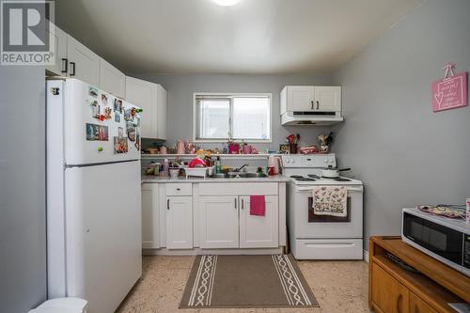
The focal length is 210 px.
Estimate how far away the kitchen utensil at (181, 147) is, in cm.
306.8
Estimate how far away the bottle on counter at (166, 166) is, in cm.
288.7
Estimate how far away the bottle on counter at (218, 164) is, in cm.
288.5
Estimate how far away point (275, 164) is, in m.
3.03
